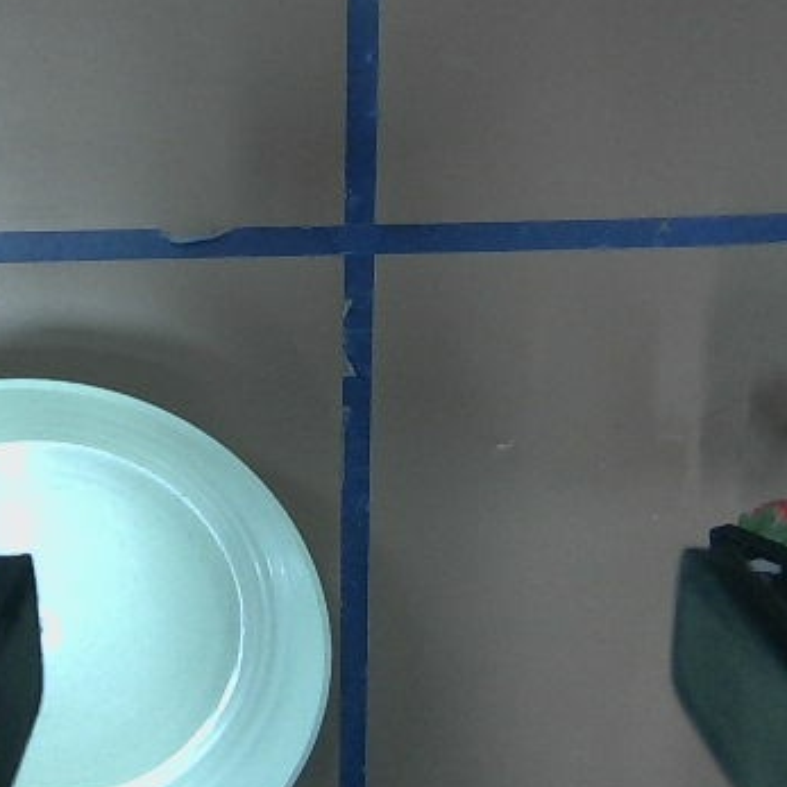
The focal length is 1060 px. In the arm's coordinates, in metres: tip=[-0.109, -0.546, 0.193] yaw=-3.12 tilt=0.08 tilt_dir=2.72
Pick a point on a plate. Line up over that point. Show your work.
Plate: at (182, 608)
Going straight down, the gripper lands at: (284, 303)
Error right in the image ≈ -0.037 m
Error up in the image ≈ -0.105 m
Image right, in the arm's axes = (cos(yaw), sin(yaw)) = (cos(-3.12), sin(-3.12)) = (-1.000, -0.022)
Image up, in the arm's axes = (-sin(yaw), cos(yaw)) = (0.022, -1.000)
Move = error right × image right + error up × image up = -0.037 × (-1.000, -0.022) + (-0.105) × (0.022, -1.000) = (0.035, 0.106) m
New position = tip + move = (-0.109, -0.546) + (0.035, 0.106) = (-0.074, -0.440) m
Length of the move = √(0.035² + 0.106²) = 0.112 m
Lined up to begin with (within 0.02 m)? 0.112 ≥ 0.02, so no
